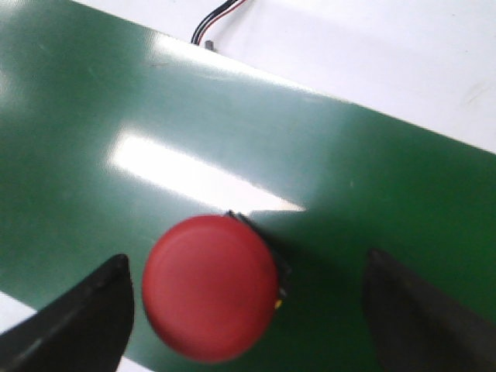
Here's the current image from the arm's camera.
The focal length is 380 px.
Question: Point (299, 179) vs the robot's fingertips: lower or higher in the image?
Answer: higher

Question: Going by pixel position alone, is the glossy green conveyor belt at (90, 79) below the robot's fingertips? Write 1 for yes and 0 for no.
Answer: 0

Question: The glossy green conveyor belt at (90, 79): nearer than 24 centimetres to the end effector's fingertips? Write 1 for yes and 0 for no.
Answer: 1

